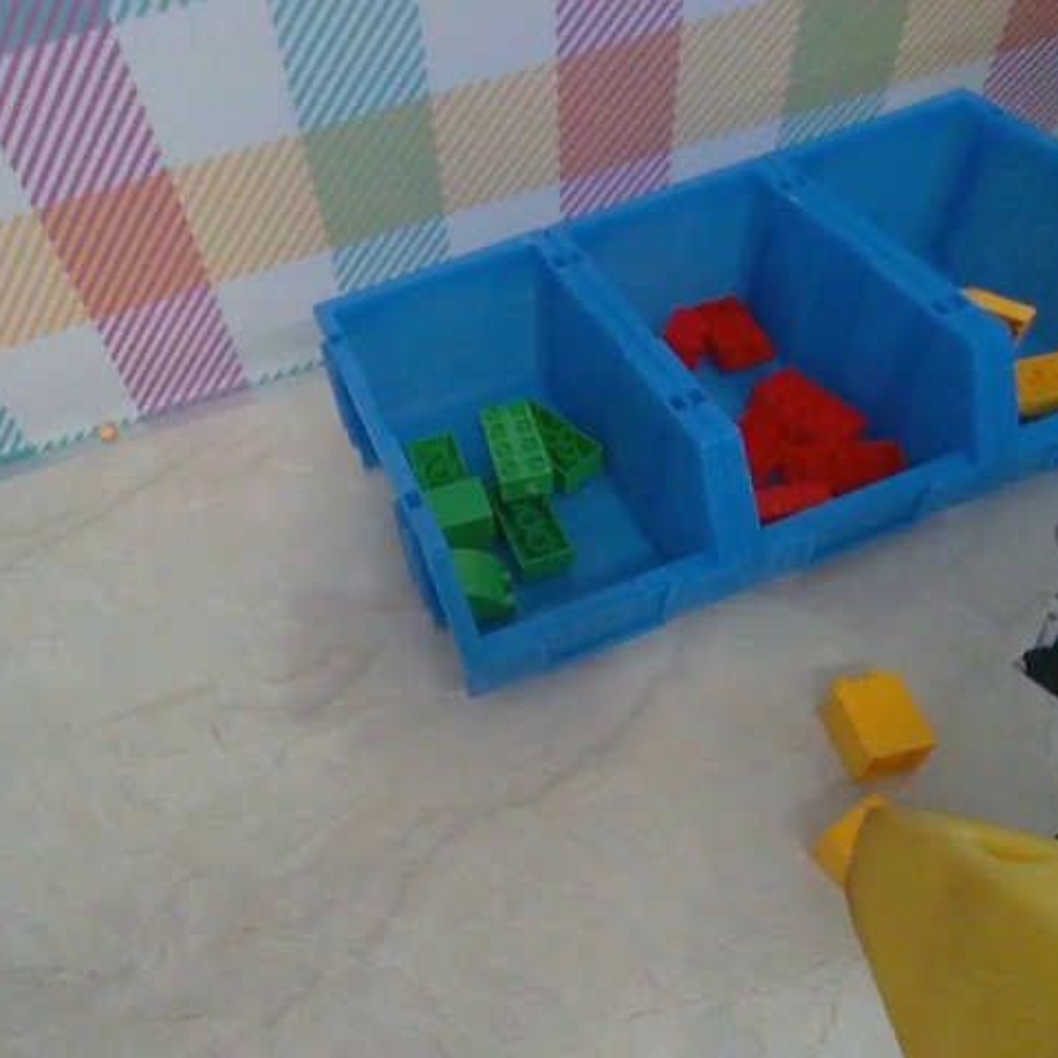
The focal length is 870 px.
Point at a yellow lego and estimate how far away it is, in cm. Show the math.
Location: (882, 737)
Opposite edges: (853, 679), (901, 774)
Span in the image = √((901 - 853)² + (774 - 679)²) = 106 px
Actual span ≈ 4.9 cm
Distance from the camera = focal length · actual span / span in the image = 870 · 4.9 / 106 = 40.2 cm
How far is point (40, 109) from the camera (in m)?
0.501
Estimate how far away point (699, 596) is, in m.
0.449
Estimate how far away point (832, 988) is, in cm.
36.5
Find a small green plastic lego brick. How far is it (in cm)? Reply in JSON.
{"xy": [510, 424], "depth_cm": 53.0}
